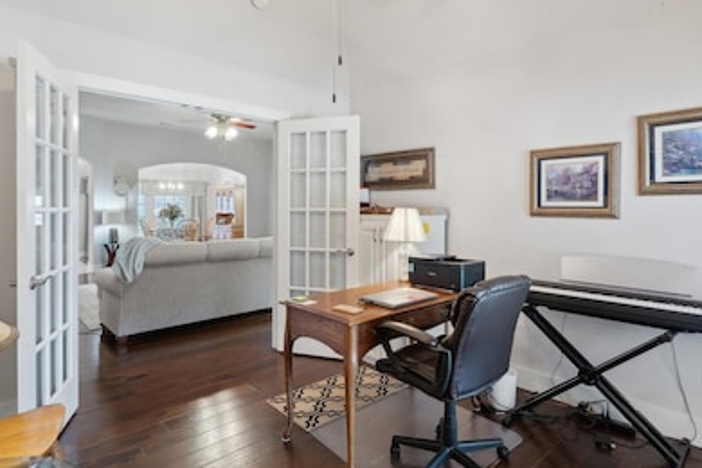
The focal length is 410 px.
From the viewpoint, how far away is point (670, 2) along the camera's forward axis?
2119mm

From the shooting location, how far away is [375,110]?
3883mm

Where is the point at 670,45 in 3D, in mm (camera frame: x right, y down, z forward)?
(1814, -1068, 2141)

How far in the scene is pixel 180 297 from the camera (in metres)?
4.31

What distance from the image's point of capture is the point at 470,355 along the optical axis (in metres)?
1.80

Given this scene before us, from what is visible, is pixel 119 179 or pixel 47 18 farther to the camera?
pixel 119 179

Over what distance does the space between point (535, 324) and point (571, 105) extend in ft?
4.75

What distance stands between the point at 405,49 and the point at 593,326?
2.53 metres

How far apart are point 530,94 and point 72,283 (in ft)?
10.7

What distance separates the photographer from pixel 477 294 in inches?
66.0

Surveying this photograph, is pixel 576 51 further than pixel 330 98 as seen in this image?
No

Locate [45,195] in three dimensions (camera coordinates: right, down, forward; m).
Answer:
(-1.63, -0.22, 2.31)

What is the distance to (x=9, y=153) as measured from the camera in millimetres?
2541

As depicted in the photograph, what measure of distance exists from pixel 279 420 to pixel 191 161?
20.4ft

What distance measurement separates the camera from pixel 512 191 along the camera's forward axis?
2887 millimetres

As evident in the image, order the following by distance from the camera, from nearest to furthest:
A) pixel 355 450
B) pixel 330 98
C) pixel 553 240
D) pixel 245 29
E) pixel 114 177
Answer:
pixel 355 450 < pixel 553 240 < pixel 245 29 < pixel 330 98 < pixel 114 177

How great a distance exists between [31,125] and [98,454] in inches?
66.8

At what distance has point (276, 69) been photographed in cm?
364

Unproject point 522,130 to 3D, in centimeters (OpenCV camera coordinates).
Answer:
(124, -75, 280)

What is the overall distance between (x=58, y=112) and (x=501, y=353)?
2.78 m

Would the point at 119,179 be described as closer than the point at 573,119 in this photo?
No

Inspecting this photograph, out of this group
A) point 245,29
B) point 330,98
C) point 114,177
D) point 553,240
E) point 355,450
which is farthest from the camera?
point 114,177

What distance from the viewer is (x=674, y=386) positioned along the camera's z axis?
2233 millimetres
